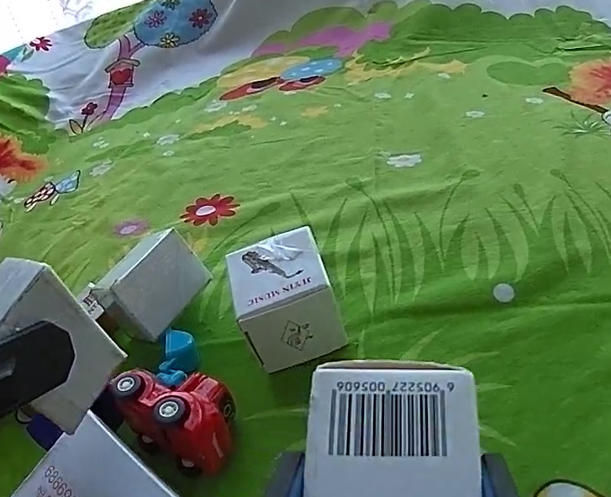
### Need to know if the red toy car seen at (x=180, y=412) is further from the camera than the spot at (x=213, y=288). Yes or no?
no

### Estimate the camera's range to the spot at (x=354, y=262). Answer in a sentence.
The distance from the camera to the spot at (x=354, y=262) is 26.6cm.

### I'd like to know the distance between the spot at (x=426, y=463) and the red toy car seen at (x=180, y=412). Answer in a sentence.
In the real scene, the spot at (x=426, y=463) and the red toy car seen at (x=180, y=412) are separated by 11.3cm, point to point.

### Report the depth value at the spot at (x=179, y=281). Answer in a sentence.
The spot at (x=179, y=281) is at a depth of 24.7cm.

